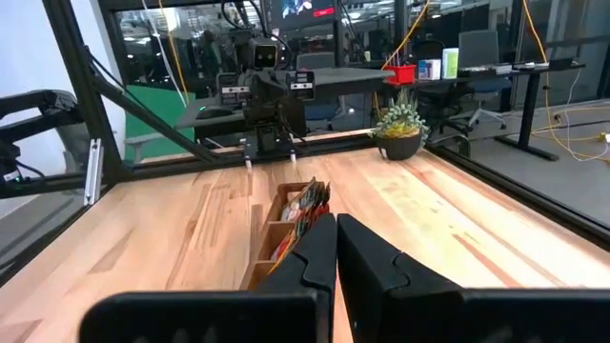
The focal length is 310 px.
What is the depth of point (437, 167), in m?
0.623
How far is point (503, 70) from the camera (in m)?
2.461
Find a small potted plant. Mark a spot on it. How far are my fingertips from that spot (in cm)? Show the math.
Where the fingertips would meet: at (341, 224), depth ≈ 10.9 cm
Small potted plant: at (398, 132), depth ≈ 64.9 cm
Ahead = object depth − fingertip depth = 64.9 − 10.9 = 54.0 cm
Right of the fingertips ≈ 17.4 cm
Down from the fingertips ≈ -10.0 cm
Total distance = √(ahead² + right² + down²) = √(54.0² + 17.4² + (-10.0)²) = 57.6 cm
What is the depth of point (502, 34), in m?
3.950
